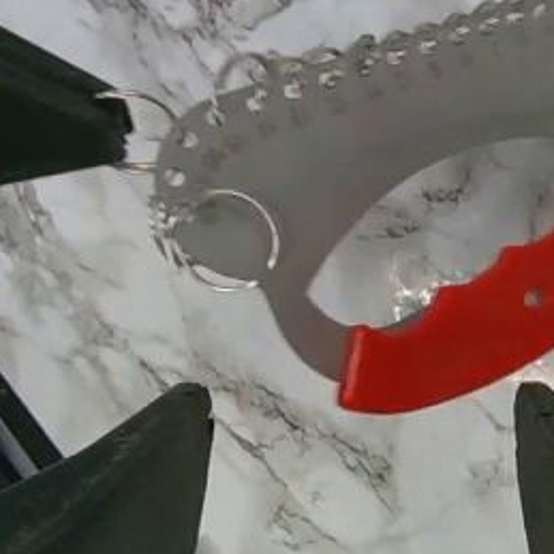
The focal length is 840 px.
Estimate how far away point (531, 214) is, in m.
0.267
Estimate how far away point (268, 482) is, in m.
0.320
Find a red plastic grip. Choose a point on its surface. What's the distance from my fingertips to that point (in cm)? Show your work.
Where the fingertips would meet: pixel (358, 402), depth: about 14.9 cm
Red plastic grip: pixel (484, 328), depth: about 19.9 cm
Forward = object depth - fingertip depth = 19.9 - 14.9 = 5.0 cm
Right of the fingertips: about 2.8 cm
Down from the fingertips: about -1.1 cm
Straight-line distance = sqrt(forward^2 + right^2 + down^2) = sqrt(5.0^2 + 2.8^2 + (-1.1)^2) = 5.8 cm
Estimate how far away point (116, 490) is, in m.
0.100
